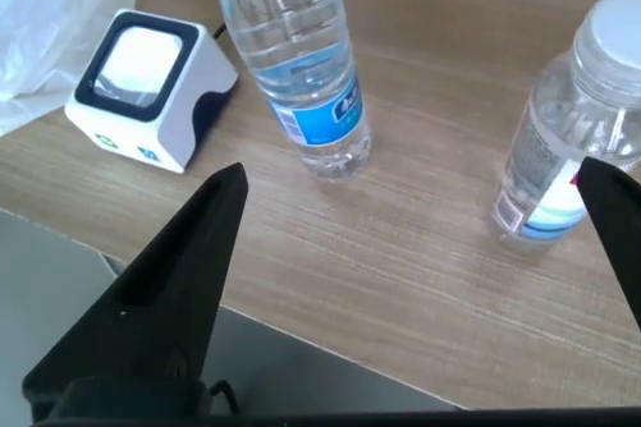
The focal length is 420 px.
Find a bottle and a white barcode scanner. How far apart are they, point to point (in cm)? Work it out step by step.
Bottle: at (599, 109), depth ≈ 15.5 cm
White barcode scanner: at (146, 101), depth ≈ 33.4 cm
Difference in the image plane ≈ 27.0 cm
Depth difference = 33.4 − 15.5 = 17.9 cm
Distance = √(difference in the image plane² + depth difference²) = √(27.0² + 17.9²) = 32.4 cm
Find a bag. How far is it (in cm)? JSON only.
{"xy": [39, 23], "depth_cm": 36.3}
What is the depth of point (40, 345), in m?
1.089
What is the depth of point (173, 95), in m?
0.332
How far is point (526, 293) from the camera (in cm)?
31.0
